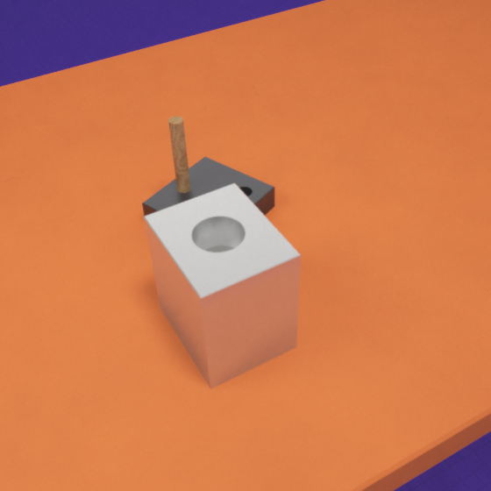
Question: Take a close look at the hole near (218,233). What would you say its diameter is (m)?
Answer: 0.029

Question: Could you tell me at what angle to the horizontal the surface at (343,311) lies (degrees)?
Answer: 0

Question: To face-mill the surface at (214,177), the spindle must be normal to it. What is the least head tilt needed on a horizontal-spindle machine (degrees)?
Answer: 90

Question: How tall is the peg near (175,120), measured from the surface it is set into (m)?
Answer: 0.057

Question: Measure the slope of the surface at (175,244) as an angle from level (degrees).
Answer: 0

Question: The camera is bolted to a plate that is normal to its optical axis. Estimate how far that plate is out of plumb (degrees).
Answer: 43

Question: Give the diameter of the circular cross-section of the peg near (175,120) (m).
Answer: 0.010

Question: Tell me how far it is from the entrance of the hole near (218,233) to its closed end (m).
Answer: 0.022

